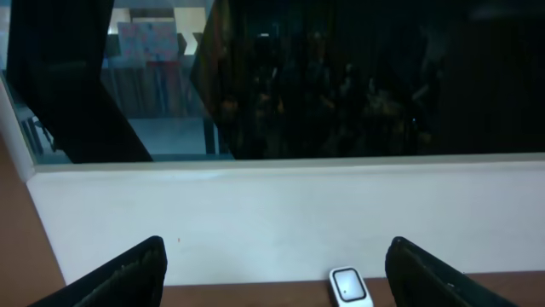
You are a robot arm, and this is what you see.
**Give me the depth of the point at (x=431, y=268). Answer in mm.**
70 millimeters

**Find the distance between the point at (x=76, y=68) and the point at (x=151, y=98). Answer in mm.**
172 millimeters

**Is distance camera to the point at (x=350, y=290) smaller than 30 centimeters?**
no

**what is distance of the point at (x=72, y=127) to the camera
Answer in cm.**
67.2 centimeters

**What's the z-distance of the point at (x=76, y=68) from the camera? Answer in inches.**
24.4 inches

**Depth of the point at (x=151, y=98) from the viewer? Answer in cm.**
65.5 centimeters

